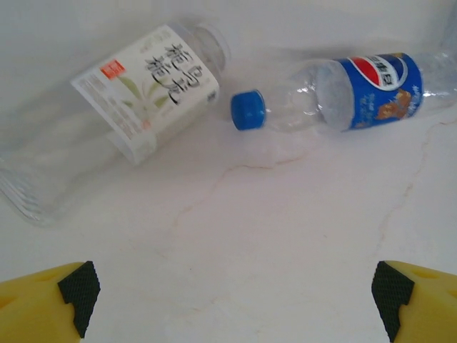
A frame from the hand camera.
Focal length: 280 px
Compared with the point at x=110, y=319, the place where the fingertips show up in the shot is higher.
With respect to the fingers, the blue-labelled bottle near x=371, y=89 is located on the right.
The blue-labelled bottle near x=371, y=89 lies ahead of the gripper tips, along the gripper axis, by 0.168 metres.
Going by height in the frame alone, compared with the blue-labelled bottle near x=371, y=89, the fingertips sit lower.
